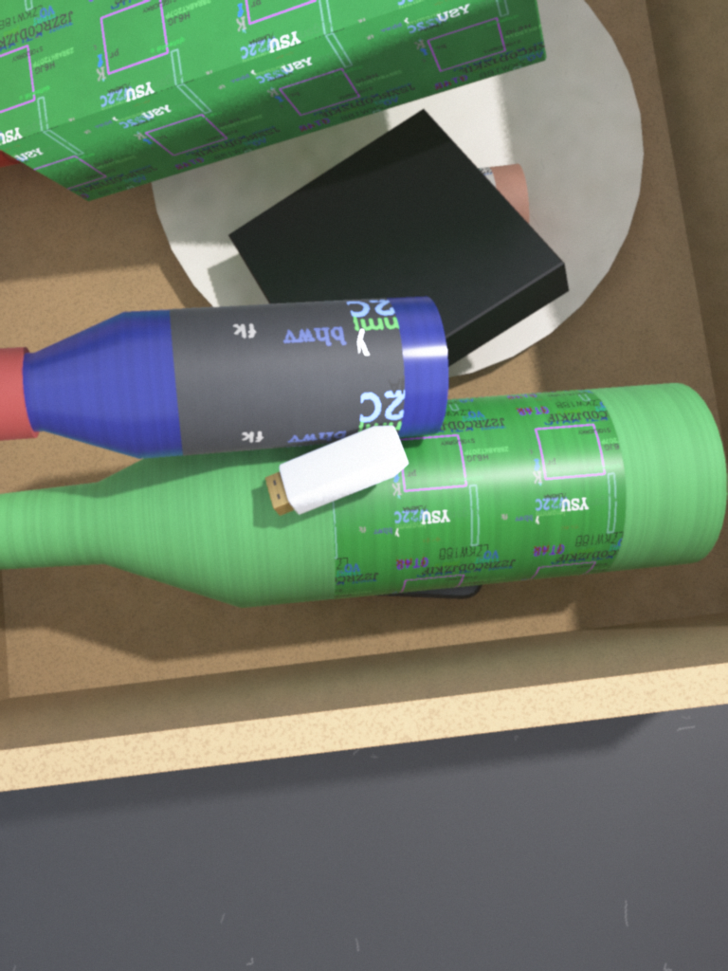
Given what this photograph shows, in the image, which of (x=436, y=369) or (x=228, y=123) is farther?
(x=228, y=123)

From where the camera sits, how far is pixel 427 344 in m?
0.285

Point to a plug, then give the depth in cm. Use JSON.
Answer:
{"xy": [336, 470], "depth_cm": 28.6}

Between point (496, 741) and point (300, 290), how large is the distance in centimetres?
24.1

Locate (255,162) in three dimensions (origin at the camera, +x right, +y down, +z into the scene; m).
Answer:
(-0.059, -0.175, 0.469)

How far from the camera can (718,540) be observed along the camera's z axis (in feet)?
1.461

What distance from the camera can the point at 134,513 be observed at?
31.6cm

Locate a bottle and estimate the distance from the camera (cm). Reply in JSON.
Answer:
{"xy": [233, 377], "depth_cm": 27.2}

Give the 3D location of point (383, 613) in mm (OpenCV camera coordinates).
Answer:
(10, 66, 441)

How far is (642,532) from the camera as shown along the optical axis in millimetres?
329

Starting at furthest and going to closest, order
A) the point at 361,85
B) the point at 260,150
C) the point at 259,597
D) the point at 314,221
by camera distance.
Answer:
1. the point at 260,150
2. the point at 314,221
3. the point at 361,85
4. the point at 259,597

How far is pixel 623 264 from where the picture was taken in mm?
465

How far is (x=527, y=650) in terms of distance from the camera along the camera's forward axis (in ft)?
1.124

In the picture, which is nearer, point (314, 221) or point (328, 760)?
point (314, 221)

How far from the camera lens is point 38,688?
437mm

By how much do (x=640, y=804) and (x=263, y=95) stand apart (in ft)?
1.221

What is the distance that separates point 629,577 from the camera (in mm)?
443

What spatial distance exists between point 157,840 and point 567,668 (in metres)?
0.266
